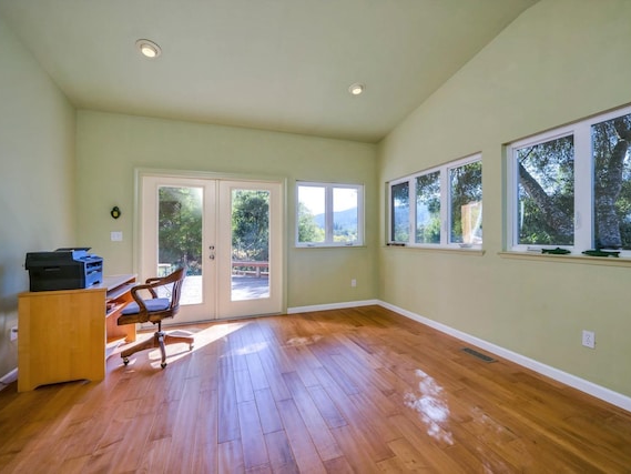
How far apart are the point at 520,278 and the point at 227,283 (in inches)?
136

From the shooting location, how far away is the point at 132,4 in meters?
2.25

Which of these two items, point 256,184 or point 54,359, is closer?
point 54,359

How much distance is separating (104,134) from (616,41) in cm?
493

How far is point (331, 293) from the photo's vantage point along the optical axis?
4.48 m

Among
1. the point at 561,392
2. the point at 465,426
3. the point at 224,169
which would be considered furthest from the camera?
the point at 224,169

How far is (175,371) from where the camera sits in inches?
98.7

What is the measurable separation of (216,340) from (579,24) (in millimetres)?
4362

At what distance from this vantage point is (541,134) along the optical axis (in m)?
2.43

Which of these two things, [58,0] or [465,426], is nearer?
[465,426]

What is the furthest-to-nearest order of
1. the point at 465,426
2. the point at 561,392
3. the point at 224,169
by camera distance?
1. the point at 224,169
2. the point at 561,392
3. the point at 465,426

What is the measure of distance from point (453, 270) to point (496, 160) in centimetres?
128

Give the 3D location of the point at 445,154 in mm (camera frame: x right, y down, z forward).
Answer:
(1575, -993, 3353)

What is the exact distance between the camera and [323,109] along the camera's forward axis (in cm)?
369

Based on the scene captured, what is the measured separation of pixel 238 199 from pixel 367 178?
2117 millimetres

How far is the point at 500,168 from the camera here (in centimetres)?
270

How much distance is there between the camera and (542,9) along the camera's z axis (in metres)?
2.33

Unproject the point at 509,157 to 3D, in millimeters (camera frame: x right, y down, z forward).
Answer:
(1917, -787, 2714)

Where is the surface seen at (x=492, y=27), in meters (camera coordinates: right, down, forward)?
(1.69, -1.99, 2.62)

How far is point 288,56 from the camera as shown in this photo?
283cm

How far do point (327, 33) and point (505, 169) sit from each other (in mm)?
2142

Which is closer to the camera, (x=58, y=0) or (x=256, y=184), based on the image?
(x=58, y=0)

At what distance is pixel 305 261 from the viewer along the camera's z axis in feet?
14.2
